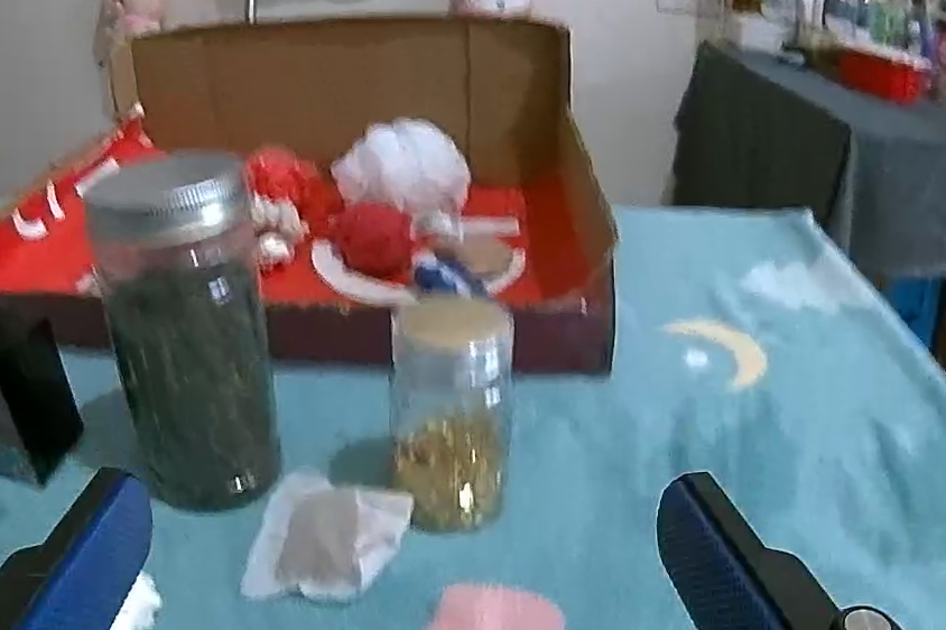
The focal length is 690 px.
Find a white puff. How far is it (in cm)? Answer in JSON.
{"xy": [406, 157], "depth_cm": 45.2}
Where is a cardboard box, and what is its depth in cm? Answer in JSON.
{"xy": [361, 67], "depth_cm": 51.8}
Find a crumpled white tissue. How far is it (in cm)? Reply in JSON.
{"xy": [327, 544], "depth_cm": 22.4}
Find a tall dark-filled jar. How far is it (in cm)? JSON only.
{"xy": [193, 336], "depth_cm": 22.0}
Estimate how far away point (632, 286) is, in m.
0.411
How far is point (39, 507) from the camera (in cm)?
24.9
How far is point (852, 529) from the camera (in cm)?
21.9
